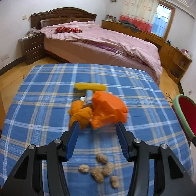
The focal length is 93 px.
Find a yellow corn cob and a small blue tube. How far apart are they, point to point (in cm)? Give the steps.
Yellow corn cob: at (90, 87), depth ≈ 23.0 cm
Small blue tube: at (88, 96), depth ≈ 20.9 cm
Difference in the image plane ≈ 2.3 cm
Depth difference = 23.0 - 20.9 = 2.1 cm
Distance = √(difference in the image plane² + depth difference²) = √(2.3² + 2.1²) = 3.1 cm
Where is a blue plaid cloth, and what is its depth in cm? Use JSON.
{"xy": [47, 96], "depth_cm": 23.2}
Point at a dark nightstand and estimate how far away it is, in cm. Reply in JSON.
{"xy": [31, 47], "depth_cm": 110.7}
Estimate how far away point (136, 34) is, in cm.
230.4
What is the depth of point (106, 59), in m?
0.884
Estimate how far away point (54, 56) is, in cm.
132.8
